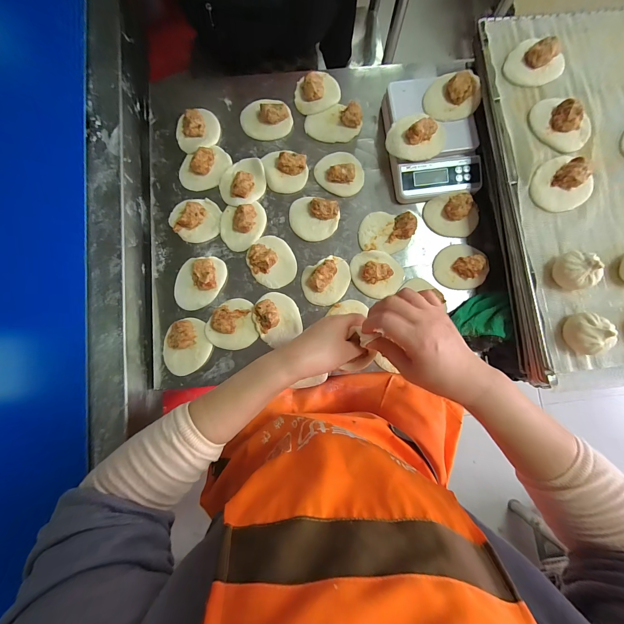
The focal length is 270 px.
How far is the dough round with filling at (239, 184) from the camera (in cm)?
49.6
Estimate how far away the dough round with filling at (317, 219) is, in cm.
49.2
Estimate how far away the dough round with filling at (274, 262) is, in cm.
48.2
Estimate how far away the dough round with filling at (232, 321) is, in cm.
46.9
